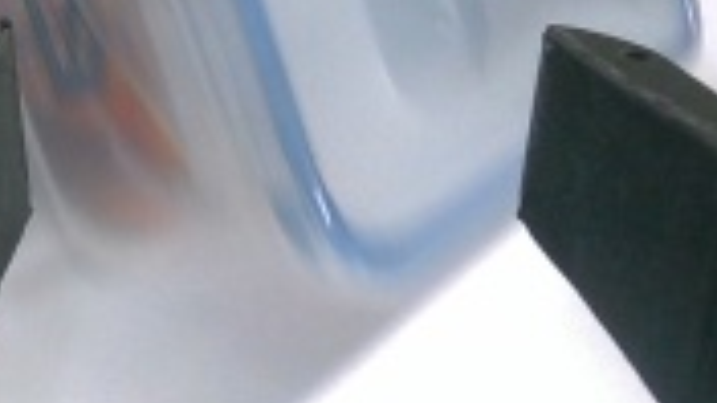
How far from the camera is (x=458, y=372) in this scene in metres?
0.23

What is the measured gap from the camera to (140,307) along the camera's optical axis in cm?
17.3

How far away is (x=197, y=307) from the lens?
0.18 m

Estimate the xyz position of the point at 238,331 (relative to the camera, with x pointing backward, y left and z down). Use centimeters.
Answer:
(-18.6, 2.6, 2.7)

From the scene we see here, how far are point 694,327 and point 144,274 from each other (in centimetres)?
11.7

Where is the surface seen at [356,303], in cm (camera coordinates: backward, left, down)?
(-21.4, 0.2, 2.4)

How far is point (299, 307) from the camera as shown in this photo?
201 millimetres

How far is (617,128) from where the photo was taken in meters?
0.09

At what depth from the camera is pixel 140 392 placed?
16.5 cm

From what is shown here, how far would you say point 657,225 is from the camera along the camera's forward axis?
0.290 feet

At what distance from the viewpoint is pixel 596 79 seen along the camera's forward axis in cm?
9.6

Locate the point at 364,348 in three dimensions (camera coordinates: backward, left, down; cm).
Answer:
(-20.9, 0.0, 3.3)

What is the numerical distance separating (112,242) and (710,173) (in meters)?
0.12

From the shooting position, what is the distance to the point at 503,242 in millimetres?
264
